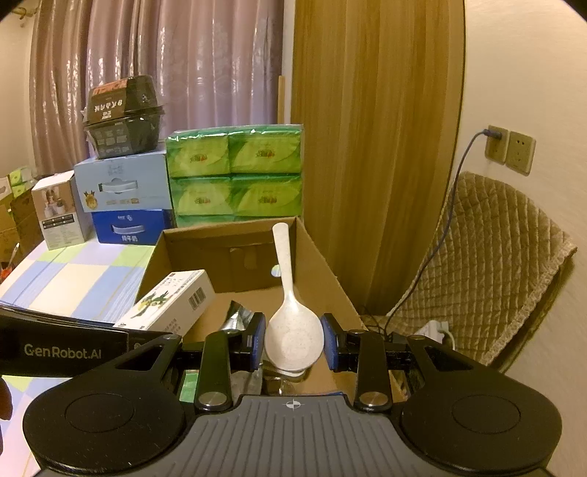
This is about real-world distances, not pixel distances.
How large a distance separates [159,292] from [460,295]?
0.66 metres

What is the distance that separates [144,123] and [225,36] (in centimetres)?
108.0

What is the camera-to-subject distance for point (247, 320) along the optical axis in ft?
1.00

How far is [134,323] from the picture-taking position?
150mm

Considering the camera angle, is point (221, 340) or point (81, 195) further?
point (81, 195)

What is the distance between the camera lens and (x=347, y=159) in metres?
0.69

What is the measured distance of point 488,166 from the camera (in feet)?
1.80

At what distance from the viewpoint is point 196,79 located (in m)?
1.21

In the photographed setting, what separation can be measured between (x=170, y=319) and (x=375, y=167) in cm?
68.2

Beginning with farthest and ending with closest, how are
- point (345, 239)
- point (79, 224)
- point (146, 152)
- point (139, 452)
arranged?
point (345, 239)
point (79, 224)
point (146, 152)
point (139, 452)

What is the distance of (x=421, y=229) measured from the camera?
82.3 cm

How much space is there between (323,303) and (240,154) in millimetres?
305

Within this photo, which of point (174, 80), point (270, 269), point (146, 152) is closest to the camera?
point (270, 269)

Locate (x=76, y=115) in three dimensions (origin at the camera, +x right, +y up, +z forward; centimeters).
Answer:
(-132.0, 84.6, 112.7)

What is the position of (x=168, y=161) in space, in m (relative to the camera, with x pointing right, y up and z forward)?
(-0.239, 0.179, 0.470)

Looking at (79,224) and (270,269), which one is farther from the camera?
(79,224)

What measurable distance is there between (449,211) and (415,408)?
2.396 ft

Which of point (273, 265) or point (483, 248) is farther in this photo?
point (483, 248)

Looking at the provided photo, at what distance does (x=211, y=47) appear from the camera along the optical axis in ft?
3.65

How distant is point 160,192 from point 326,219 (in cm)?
45.8

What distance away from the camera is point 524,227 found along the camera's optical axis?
0.40 metres

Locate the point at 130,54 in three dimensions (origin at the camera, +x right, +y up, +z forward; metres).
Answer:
(-0.904, 1.112, 1.017)

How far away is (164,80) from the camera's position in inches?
45.97
